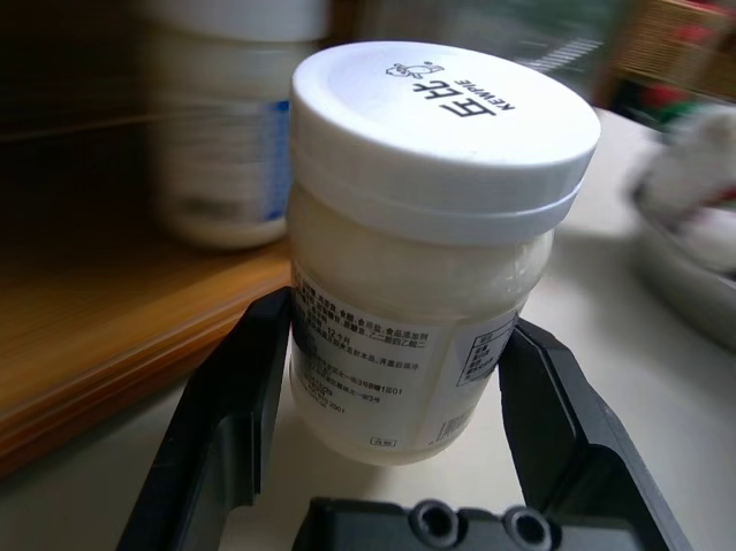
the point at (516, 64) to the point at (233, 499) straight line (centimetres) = 10
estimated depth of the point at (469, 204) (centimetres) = 6
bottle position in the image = (425, 253)
